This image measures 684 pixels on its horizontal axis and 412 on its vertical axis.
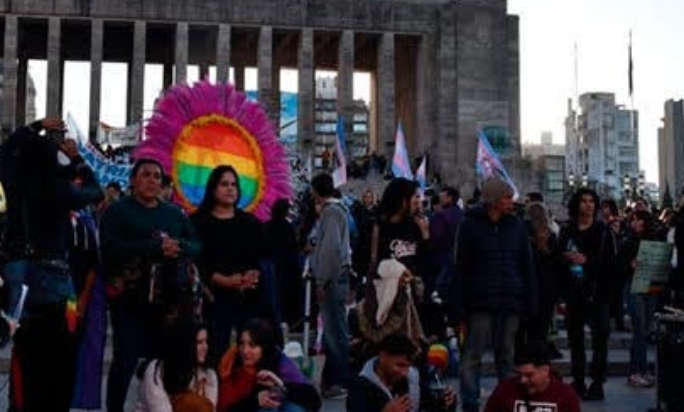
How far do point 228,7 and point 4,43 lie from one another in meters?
9.73

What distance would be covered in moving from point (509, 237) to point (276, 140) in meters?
1.77

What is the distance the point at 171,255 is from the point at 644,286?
174 inches

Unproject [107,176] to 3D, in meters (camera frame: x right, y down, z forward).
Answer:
(-3.00, -0.38, 11.04)

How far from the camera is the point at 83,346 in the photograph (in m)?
5.02

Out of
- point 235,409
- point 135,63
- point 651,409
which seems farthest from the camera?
point 135,63

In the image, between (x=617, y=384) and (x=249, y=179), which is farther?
(x=617, y=384)

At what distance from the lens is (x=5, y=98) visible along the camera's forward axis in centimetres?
3561

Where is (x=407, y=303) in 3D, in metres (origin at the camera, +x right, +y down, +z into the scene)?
(0.41, 0.63, 5.82)

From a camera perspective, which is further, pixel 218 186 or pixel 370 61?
pixel 370 61

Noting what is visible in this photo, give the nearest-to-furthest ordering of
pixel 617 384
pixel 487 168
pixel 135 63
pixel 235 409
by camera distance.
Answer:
pixel 235 409 < pixel 617 384 < pixel 487 168 < pixel 135 63

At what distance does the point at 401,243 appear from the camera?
627 centimetres

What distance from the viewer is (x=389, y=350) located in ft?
16.2

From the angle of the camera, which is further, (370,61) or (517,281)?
(370,61)

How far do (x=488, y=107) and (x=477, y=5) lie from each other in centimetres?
439

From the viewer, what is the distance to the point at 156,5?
35.5 meters

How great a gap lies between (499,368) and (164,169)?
281 cm

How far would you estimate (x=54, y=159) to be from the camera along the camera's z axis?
4683 millimetres

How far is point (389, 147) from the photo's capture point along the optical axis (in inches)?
1420

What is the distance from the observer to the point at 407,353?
4.92m

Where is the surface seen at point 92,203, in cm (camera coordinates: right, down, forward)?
(-138, -1, 477)

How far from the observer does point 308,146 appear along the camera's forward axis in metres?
35.3

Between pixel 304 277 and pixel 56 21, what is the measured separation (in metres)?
29.8
